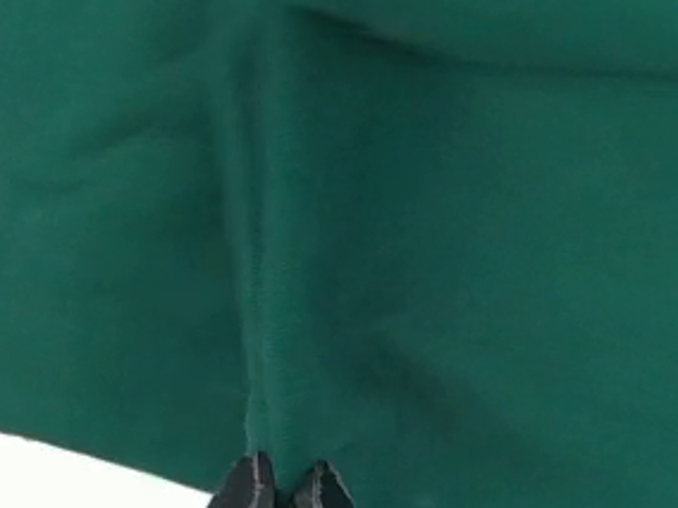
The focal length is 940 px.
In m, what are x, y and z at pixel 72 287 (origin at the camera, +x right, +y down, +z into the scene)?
(-0.062, 0.008, 0.215)

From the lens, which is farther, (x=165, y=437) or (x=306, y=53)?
(x=165, y=437)

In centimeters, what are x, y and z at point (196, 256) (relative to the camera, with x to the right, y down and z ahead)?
(-3.2, 0.1, 21.5)

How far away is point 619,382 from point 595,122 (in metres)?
0.06

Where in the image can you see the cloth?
(259, 392)

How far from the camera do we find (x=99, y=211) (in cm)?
21.3

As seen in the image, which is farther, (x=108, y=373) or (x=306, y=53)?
(x=108, y=373)

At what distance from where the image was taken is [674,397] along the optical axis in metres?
0.21

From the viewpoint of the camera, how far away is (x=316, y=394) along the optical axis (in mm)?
199

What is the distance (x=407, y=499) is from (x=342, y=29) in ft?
0.34

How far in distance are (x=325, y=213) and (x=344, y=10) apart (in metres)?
0.04

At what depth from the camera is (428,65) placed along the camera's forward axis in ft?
0.67

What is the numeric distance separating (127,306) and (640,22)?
0.12 metres

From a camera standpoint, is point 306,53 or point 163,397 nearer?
point 306,53

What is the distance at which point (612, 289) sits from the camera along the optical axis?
0.21 m

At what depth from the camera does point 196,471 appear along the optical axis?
0.731 feet

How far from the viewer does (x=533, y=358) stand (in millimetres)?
211

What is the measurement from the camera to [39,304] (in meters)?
0.22
